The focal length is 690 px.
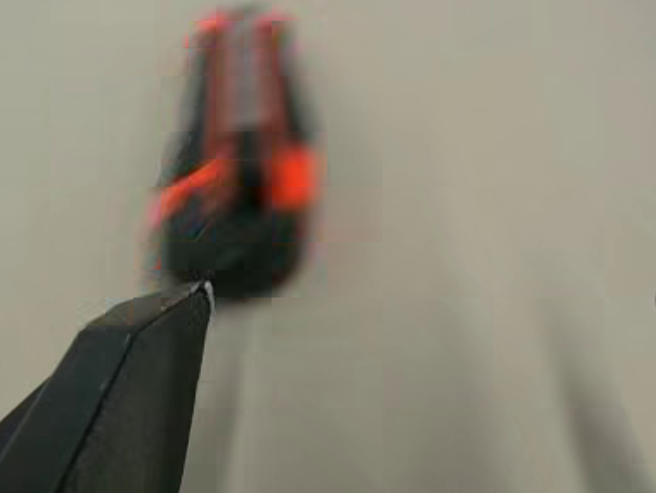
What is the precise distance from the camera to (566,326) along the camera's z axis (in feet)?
0.491

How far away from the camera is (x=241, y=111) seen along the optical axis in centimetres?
17.6

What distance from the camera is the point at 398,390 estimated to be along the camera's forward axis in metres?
0.136

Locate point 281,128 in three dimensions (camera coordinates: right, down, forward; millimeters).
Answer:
(-12, -30, 176)

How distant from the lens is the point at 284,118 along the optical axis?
182 millimetres

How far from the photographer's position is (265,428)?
129mm

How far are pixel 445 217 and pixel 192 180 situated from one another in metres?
0.064

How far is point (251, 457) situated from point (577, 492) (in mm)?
60

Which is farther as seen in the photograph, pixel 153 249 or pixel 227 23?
pixel 227 23

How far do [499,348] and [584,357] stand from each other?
0.019 metres

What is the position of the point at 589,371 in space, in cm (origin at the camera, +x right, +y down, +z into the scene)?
(5.5, 2.6, 14.1)

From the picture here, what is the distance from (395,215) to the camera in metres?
0.176

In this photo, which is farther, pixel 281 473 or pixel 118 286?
pixel 118 286

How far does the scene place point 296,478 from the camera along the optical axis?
122 mm

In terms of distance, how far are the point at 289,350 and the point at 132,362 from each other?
0.071 m

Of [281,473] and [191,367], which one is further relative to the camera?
[281,473]

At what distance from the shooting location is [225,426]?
129 millimetres

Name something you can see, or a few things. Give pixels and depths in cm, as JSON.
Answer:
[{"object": "black-and-orange utility knife", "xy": [236, 149], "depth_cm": 16.3}]
